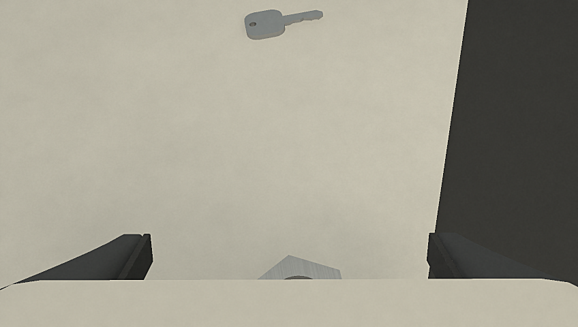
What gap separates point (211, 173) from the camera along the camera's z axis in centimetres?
22.3

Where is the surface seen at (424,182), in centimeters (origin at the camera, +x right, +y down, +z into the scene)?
(5.6, 0.8, 21.0)

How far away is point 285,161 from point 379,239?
55mm

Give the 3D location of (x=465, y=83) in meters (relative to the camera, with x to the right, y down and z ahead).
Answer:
(0.087, -0.039, 0.248)

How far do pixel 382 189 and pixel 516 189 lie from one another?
0.180 ft

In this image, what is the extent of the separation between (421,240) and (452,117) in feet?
0.230

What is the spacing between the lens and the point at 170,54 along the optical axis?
0.278 metres

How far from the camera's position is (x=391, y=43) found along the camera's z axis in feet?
0.877

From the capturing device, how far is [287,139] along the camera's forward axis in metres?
0.232

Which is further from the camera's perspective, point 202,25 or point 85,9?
point 85,9

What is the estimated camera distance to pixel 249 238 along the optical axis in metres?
0.201

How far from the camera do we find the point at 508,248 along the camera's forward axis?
0.191m

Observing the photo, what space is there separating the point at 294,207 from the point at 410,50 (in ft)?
0.370

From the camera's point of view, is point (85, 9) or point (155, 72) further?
point (85, 9)

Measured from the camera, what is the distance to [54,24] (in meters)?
0.306

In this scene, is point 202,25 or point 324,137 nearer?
point 324,137

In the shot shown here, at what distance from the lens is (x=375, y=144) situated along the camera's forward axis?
0.225 m
